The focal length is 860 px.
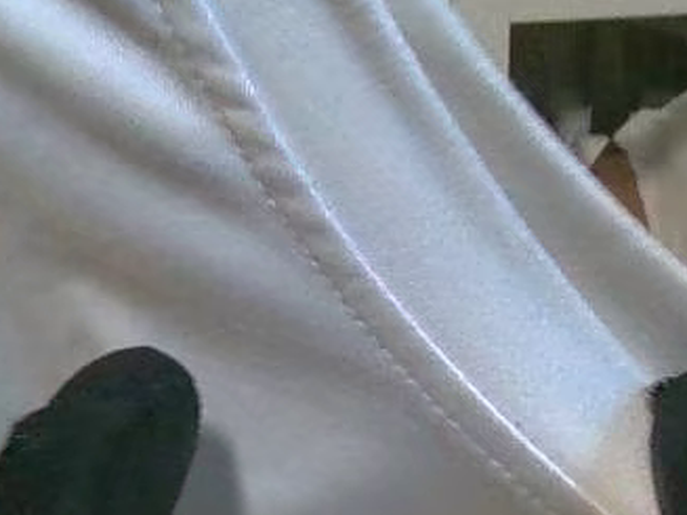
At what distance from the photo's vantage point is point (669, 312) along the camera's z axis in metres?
0.109

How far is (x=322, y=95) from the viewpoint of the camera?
4.46 inches

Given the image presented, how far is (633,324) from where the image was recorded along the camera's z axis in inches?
4.30

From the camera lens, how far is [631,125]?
2.006ft

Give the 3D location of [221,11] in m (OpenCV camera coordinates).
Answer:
(-0.016, -0.032, 0.114)

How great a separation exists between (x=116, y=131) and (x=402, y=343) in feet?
0.153

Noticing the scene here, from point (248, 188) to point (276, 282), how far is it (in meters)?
0.013

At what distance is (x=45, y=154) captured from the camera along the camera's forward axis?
0.391 feet

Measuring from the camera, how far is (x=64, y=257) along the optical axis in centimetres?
12.2

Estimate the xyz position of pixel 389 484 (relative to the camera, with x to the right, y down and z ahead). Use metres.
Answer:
(0.006, 0.030, 0.110)

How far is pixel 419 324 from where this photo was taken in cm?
10.6

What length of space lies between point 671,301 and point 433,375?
0.106 feet

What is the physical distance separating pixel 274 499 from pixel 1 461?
45 mm

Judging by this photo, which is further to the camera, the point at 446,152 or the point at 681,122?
the point at 681,122

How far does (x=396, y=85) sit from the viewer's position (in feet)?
0.373

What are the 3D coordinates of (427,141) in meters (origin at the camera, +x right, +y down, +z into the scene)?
(0.011, -0.015, 0.112)

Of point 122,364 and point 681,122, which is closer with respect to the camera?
point 122,364

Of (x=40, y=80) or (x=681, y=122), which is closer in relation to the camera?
(x=40, y=80)

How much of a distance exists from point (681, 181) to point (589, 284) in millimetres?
529

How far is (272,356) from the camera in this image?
112 millimetres
